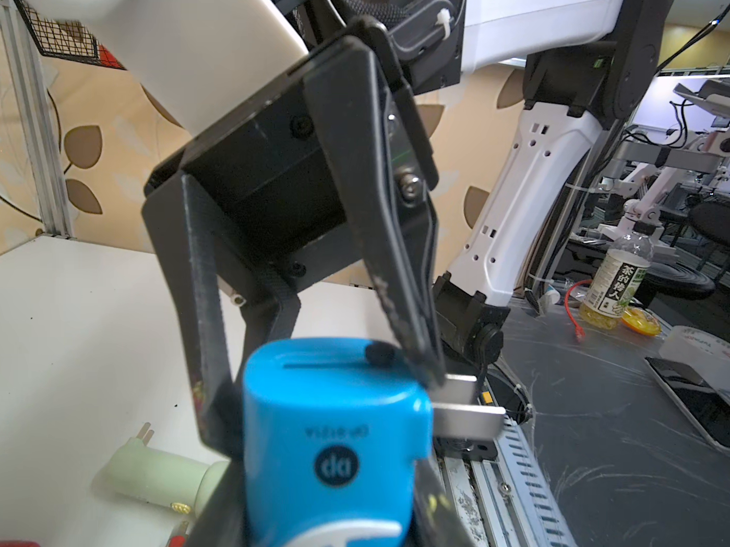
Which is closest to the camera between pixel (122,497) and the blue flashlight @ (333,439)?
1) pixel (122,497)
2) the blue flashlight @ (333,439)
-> 2
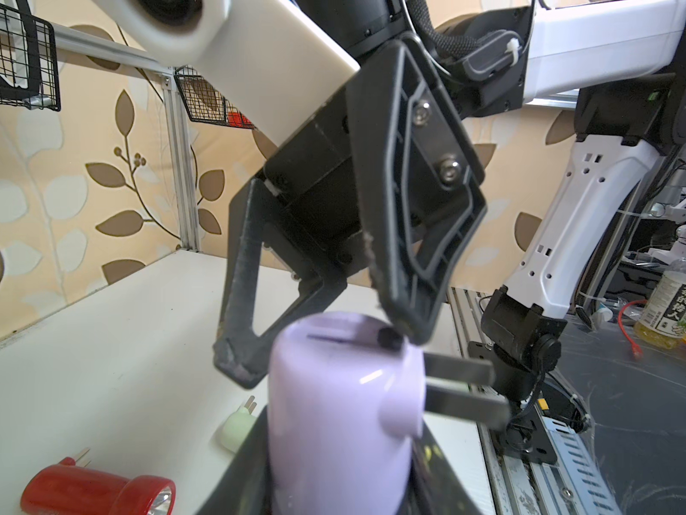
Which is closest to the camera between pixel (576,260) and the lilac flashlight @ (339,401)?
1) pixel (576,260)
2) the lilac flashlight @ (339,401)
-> 2
